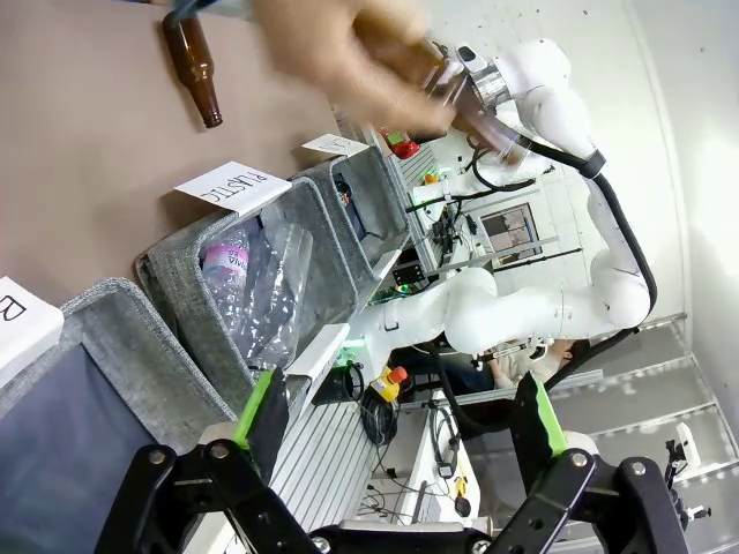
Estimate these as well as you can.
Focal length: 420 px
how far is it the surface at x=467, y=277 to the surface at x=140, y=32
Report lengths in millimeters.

752 mm

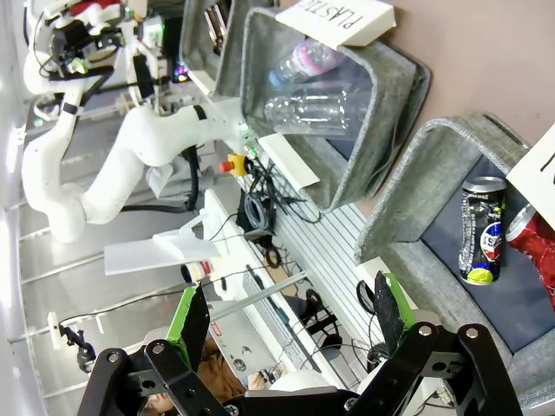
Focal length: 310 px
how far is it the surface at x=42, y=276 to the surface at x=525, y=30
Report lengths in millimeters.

2979 mm

